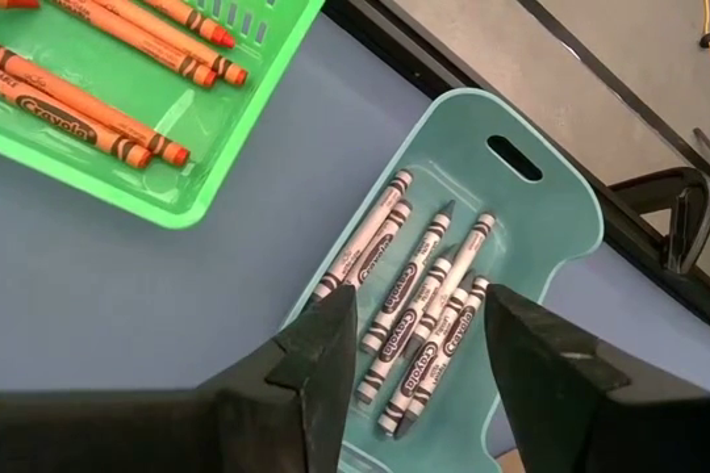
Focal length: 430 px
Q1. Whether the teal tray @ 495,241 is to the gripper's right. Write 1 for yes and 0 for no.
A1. 1

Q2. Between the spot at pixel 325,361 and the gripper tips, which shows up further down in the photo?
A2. the spot at pixel 325,361

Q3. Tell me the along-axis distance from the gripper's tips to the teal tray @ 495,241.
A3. 5.0in

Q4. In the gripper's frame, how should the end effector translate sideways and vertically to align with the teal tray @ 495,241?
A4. 2.0in right, then 1.2in down

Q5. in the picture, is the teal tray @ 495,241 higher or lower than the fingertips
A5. higher

